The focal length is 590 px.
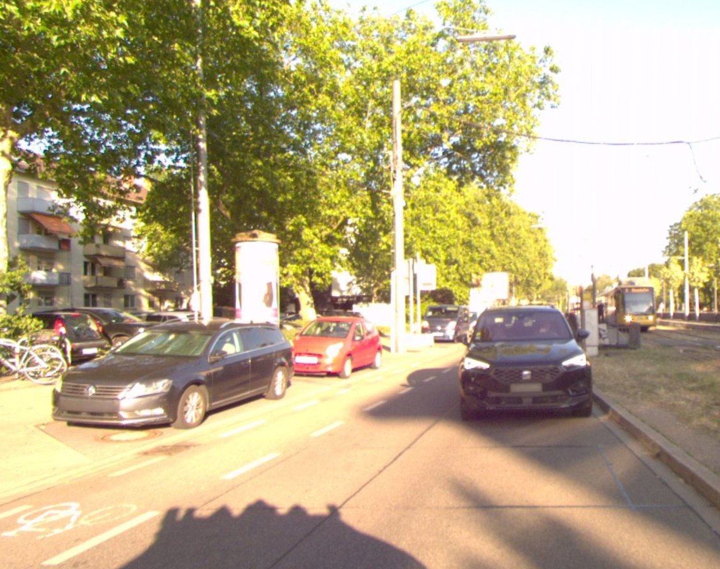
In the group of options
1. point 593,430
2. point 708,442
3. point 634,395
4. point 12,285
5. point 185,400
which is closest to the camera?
point 708,442

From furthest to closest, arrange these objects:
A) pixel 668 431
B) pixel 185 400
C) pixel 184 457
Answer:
pixel 185 400 → pixel 184 457 → pixel 668 431

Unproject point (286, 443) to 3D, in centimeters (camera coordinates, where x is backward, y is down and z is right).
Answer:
(-813, 213, -89)

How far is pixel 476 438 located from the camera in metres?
7.49

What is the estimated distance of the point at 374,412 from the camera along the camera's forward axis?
10.2 meters

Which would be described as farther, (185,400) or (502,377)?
(185,400)

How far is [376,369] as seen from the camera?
16592 mm

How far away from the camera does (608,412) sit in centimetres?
792

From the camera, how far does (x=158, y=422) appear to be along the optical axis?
27.4 feet

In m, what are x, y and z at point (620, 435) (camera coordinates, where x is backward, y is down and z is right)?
(-6.83, 1.91, 3.32)

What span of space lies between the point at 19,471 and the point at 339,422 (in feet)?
13.1

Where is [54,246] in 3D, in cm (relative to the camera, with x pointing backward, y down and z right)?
(-5257, -281, -2288)

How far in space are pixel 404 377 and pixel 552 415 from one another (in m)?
7.70

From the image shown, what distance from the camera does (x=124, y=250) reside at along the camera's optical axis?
196 ft

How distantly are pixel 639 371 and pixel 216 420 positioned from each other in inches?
356

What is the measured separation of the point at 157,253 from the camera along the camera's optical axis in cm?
5285

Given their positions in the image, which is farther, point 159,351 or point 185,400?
point 159,351

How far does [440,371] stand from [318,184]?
14.4m

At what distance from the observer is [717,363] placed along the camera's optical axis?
14.3 metres

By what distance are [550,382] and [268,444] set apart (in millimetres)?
3844

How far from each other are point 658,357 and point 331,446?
12.2 meters

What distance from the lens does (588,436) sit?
7.08 metres

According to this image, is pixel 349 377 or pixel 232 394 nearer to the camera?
pixel 232 394
